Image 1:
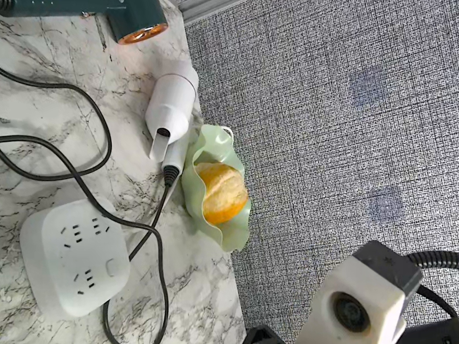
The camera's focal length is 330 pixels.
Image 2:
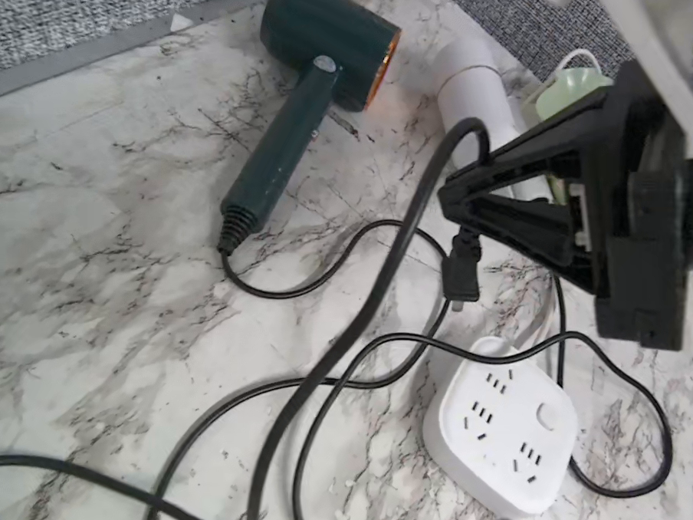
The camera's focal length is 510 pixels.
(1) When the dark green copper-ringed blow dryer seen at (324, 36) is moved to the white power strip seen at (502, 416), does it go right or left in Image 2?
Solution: right
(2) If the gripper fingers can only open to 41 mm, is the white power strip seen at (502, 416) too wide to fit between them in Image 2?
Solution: Yes.
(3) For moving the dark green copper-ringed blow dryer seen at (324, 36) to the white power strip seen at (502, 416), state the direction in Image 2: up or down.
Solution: down
